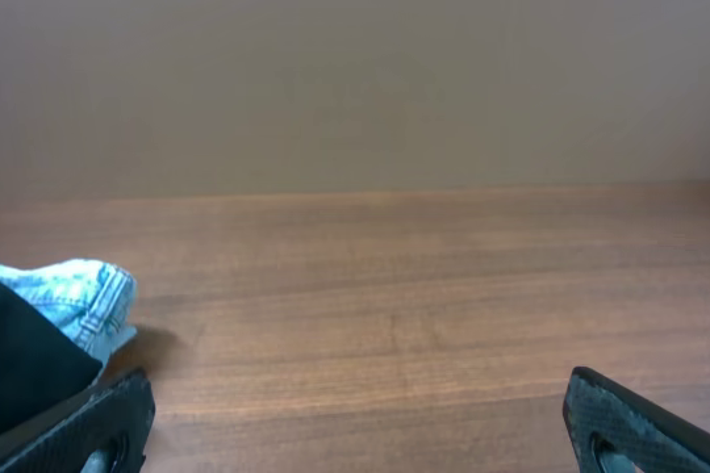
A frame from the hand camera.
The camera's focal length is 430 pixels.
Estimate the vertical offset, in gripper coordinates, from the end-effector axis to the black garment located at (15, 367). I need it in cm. down: 8.6 cm
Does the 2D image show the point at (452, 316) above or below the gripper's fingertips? above
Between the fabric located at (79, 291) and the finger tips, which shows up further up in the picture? the fabric located at (79, 291)
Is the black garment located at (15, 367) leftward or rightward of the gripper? left
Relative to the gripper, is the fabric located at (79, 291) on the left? yes
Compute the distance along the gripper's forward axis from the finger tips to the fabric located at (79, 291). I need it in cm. 17.7 cm
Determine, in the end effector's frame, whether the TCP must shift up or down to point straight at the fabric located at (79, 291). down
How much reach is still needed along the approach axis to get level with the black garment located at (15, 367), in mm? 97 mm
